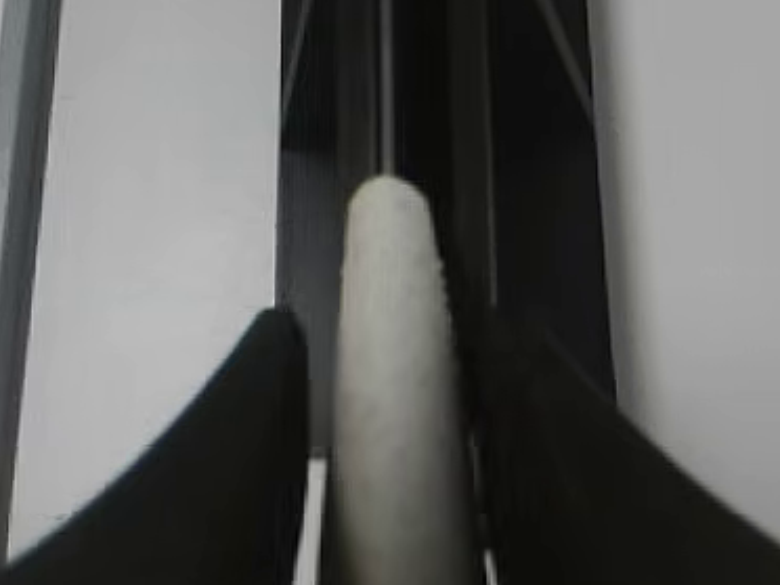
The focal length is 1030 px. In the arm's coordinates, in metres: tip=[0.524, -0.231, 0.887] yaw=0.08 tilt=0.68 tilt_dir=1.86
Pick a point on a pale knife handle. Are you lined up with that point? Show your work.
Pale knife handle: at (403, 424)
Where the gripper would land, going straight down: (400, 388)
Error right in the image ≈ 0.004 m
Error up in the image ≈ -0.004 m
Image right, in the arm's axes = (cos(yaw), sin(yaw)) = (cos(0.08), sin(0.08)) = (0.997, 0.080)
Image up, in the arm's axes = (-sin(yaw), cos(yaw)) = (-0.080, 0.997)
Move = error right · image right + error up · image up = 0.004 · (0.997, 0.080) + (-0.004) · (-0.080, 0.997) = (0.004, -0.004) m
Goal = tip + move = (0.524, -0.231) + (0.004, -0.004) = (0.528, -0.235) m
Length of the move = √(0.004² + (-0.004)²) = 0.006 m
Lined up (within 0.02 m)? 0.006 < 0.02, so yes
